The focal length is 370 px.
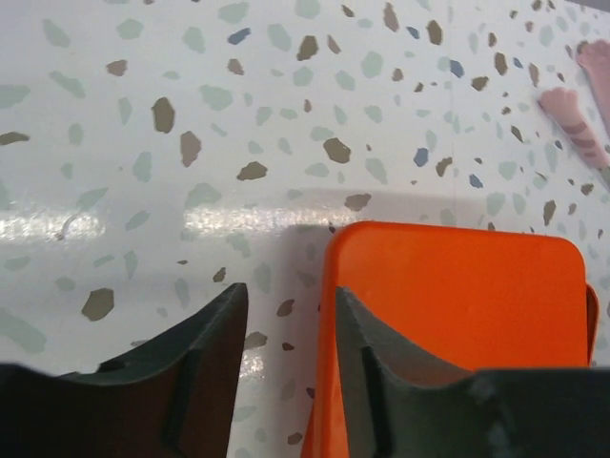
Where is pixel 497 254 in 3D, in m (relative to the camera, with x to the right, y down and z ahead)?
(0.112, 0.013, 0.223)

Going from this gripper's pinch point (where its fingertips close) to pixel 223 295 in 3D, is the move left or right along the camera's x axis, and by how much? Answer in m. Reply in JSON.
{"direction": "left", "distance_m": 0.022}

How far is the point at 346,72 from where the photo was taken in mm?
259

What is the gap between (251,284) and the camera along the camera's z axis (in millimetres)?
235

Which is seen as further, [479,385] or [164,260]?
[164,260]

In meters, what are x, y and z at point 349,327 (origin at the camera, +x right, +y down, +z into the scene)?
(0.010, 0.025, 0.099)

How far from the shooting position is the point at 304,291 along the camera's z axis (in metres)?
0.25

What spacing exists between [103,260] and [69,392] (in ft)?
0.60

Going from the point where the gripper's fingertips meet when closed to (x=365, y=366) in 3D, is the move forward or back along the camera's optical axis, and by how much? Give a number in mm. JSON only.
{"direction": "back", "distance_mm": 76}

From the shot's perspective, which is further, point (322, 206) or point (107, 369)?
point (322, 206)

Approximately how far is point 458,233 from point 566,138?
0.722 ft

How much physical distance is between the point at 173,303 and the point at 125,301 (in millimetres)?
26

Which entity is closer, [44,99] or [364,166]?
[44,99]

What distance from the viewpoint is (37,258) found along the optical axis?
0.630ft

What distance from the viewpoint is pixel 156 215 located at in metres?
0.21

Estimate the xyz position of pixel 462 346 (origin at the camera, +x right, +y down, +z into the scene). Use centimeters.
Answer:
(8.7, 6.6, 21.2)

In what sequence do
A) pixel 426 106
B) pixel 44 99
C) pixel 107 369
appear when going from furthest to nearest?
pixel 426 106, pixel 44 99, pixel 107 369

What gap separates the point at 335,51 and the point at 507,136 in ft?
0.56

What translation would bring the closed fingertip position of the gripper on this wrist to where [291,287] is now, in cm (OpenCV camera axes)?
(-0.5, 1.2, 9.6)

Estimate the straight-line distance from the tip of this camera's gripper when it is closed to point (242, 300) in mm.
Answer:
22

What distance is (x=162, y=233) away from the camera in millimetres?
215

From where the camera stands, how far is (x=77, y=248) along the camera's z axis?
199 millimetres

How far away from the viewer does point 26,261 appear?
19.0 cm

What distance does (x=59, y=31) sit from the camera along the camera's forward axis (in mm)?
195

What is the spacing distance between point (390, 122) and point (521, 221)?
15.4 centimetres

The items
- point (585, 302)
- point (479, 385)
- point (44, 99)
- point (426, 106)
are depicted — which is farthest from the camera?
point (426, 106)

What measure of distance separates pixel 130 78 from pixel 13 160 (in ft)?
0.24
